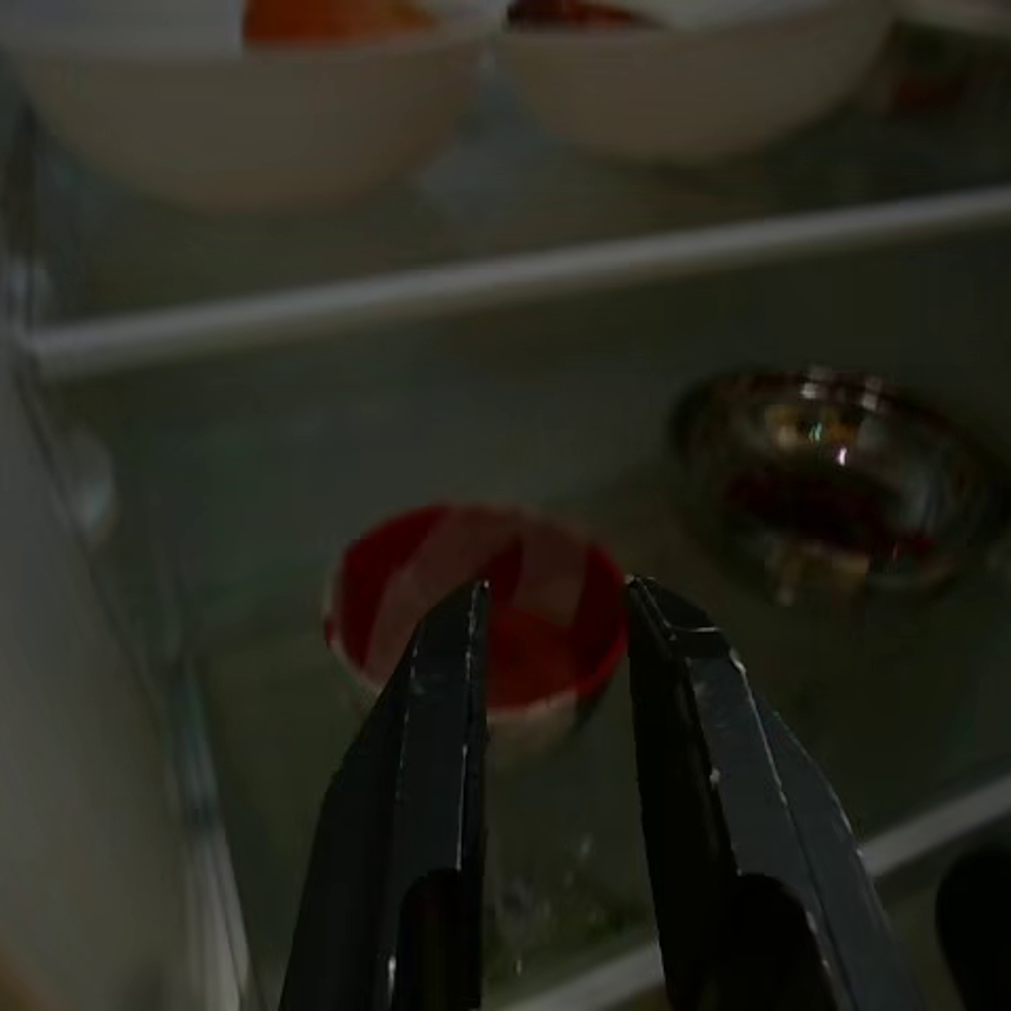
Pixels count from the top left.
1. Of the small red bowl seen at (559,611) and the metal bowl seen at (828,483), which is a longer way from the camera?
the metal bowl
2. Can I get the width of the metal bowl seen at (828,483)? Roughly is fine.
0.17 meters
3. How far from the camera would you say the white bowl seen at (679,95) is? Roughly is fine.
0.28 meters
